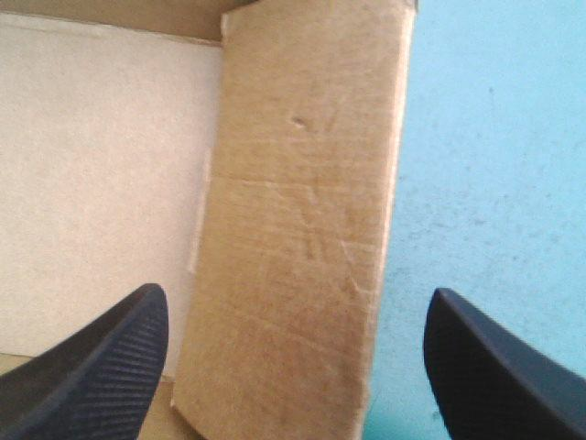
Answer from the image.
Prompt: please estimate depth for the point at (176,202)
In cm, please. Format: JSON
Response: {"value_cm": 24.0}

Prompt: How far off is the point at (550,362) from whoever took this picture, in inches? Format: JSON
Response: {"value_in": 3.3}

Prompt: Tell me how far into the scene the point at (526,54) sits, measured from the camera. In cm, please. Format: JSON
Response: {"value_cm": 24.1}

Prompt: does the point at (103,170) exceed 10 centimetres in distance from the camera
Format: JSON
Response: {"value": true}

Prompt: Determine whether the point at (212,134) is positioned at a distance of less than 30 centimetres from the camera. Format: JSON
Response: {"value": true}

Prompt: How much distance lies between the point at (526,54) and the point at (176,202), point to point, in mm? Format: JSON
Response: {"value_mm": 201}

